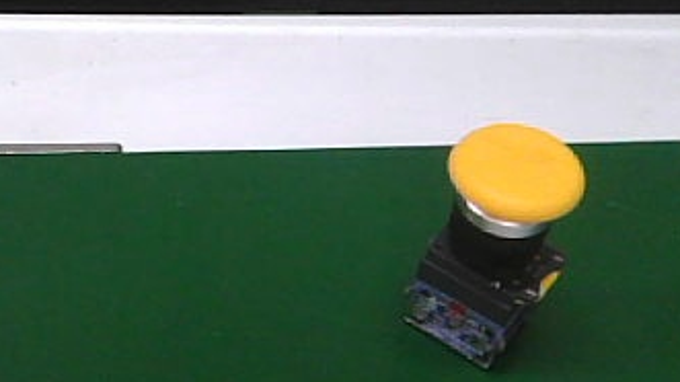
The yellow button near column 510, row 169 or the green conveyor belt: which one is nearer the camera? Answer: the yellow button
Does the yellow button near column 510, row 169 fit in 20 mm of space side to side? (Y/N) Answer: N
